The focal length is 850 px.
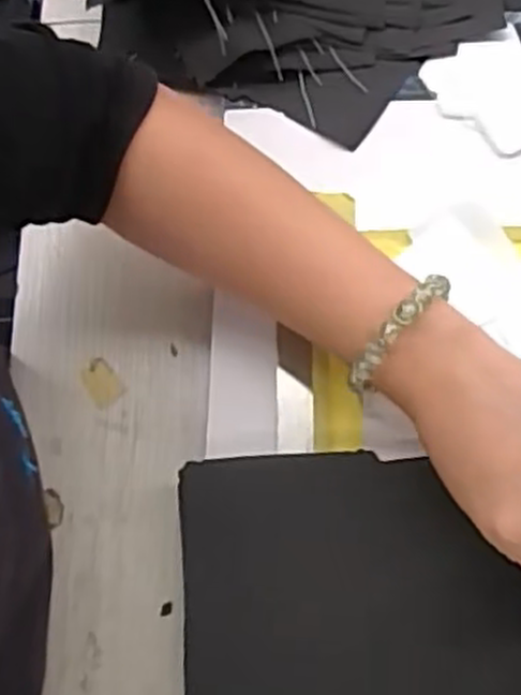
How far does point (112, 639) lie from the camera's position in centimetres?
41.7

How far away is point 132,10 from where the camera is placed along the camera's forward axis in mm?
453

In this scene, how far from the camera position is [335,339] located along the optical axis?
14.98 inches

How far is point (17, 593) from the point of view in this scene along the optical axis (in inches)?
12.05

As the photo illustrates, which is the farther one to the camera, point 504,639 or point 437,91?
point 437,91

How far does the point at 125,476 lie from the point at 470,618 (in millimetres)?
182

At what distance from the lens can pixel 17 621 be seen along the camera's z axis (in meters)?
0.31

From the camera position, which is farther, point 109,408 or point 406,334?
point 109,408

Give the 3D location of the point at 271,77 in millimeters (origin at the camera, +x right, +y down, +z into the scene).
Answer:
(6, -150, 465)

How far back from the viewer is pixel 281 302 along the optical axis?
1.256ft

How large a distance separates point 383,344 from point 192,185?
0.11 meters

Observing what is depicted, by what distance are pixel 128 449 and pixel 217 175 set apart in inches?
6.22

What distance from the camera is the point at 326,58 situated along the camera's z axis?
1.523ft

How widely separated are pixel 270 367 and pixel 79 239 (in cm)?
12.7

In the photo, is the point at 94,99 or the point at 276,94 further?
the point at 276,94

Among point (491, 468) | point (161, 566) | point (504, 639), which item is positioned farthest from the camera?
point (161, 566)

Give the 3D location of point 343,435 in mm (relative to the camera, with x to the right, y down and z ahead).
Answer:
(40, 42, 410)

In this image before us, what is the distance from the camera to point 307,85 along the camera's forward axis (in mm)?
466

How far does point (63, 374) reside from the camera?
0.46m

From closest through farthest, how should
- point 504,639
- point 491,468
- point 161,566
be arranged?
point 491,468 < point 504,639 < point 161,566

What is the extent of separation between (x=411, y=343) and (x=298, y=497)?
0.09 m

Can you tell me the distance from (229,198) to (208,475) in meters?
0.13

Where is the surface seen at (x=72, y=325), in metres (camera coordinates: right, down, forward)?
(-0.102, -0.012, 0.461)
